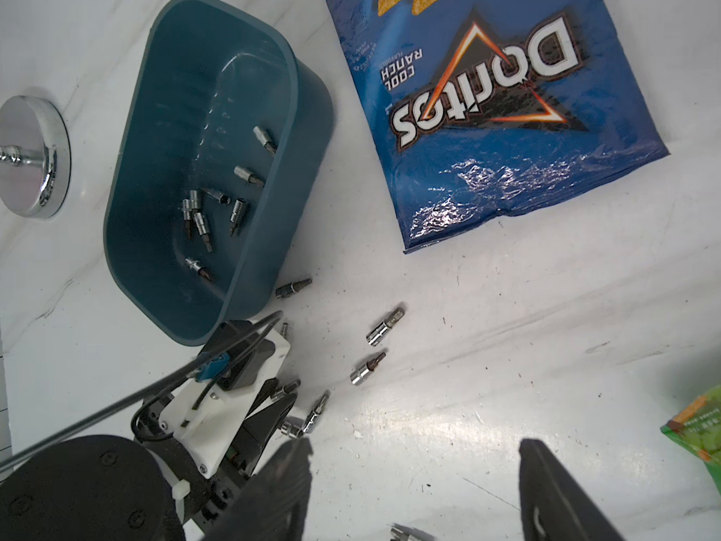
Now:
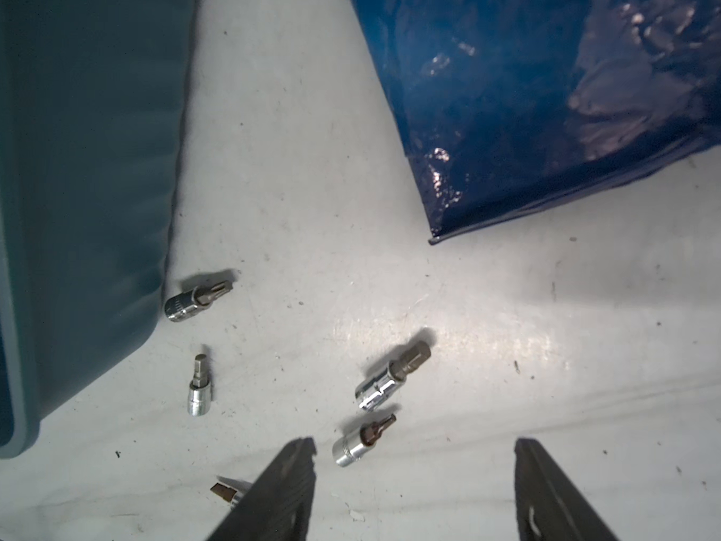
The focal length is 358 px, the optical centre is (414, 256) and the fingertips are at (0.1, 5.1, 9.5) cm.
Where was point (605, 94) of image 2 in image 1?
[460, 199]
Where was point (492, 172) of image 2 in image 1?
[426, 226]
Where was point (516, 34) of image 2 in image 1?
[431, 180]
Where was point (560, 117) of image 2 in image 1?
[447, 207]
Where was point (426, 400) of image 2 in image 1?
[401, 344]
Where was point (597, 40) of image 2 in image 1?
[455, 183]
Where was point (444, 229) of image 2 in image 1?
[409, 249]
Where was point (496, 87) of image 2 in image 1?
[426, 196]
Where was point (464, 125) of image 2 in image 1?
[416, 208]
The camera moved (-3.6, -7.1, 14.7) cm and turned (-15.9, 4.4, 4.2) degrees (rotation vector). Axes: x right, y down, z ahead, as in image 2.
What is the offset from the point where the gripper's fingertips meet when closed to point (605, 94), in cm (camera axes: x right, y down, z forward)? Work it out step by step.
In image 1: (460, 199)
Lens distortion: small
Corrected for the turn = (460, 199) rotated by (15.9, -4.4, -4.2) degrees = (426, 88)
Disparity in x = 426 - 605 = -179 px
Pixels from centre = 426 - 414 = 12 px
Depth = (focal length * move right - pixels from centre * move ahead) / disparity = (358 * (-3.6) - 12 * 14.7) / (-179) = (-1288.8 - 176.4) / (-179) = -1465.2 / (-179) = 8.2 cm
Right of the camera: about 4.4 cm
Down from the camera: about -3.5 cm
From the fingertips = (right, down, depth) - fingertips = (4.4, -3.5, 8.2) - (0.1, 5.1, 9.5) = (4.3, -8.6, -1.3) cm
If I closed now, would that point be between the fingertips? no
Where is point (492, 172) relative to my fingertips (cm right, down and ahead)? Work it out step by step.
In image 1: (426, 226)
Lens distortion: small
Corrected for the turn = (426, 226) rotated by (15.9, -4.4, -4.2) degrees = (392, 121)
Disparity in x = 392 - 492 = -100 px
Pixels from centre = 392 - 414 = -22 px
Depth = (focal length * move right - pixels from centre * move ahead) / disparity = (358 * (-3.6) - (-22) * 14.7) / (-100) = (-1288.8 - (-323.4)) / (-100) = -965.4 / (-100) = 9.7 cm
Right of the camera: about 2.1 cm
Down from the camera: about -2.1 cm
From the fingertips = (right, down, depth) - fingertips = (2.1, -2.1, 9.7) - (0.1, 5.1, 9.5) = (2.0, -7.2, 0.2) cm
If I closed now, would that point be between the fingertips? no
